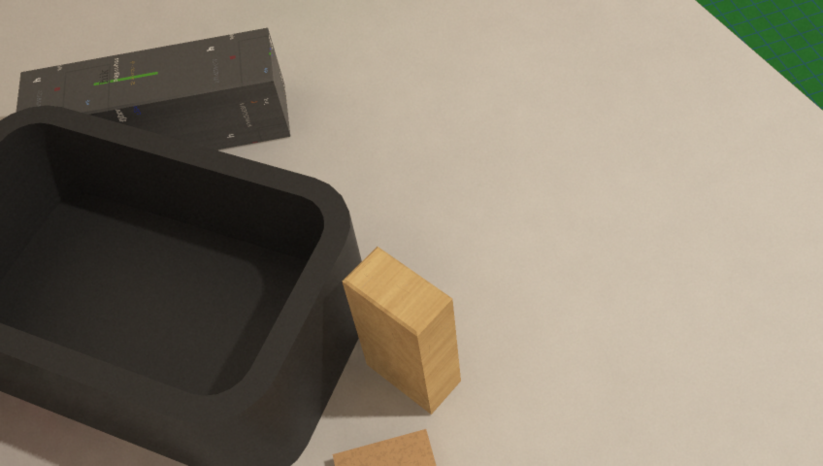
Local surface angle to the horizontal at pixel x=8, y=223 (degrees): 90
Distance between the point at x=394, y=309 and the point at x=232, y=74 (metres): 0.132
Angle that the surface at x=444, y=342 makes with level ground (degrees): 90
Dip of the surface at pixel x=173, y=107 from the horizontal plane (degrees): 90
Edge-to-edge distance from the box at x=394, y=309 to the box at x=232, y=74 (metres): 0.099
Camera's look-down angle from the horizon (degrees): 56
